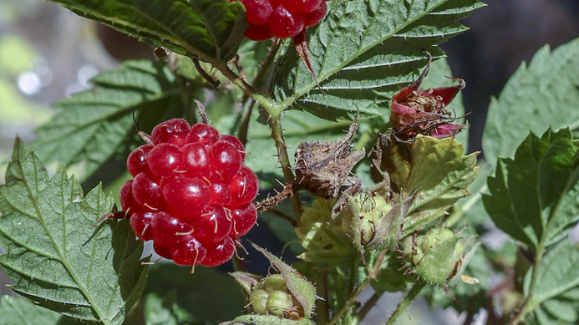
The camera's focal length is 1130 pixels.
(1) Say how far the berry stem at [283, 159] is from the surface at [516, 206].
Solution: 43 mm.
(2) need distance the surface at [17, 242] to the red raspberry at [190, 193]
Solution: 22 mm.
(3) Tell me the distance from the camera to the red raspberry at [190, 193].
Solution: 125 mm.
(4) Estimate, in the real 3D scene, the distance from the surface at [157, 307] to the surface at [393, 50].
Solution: 57 mm.
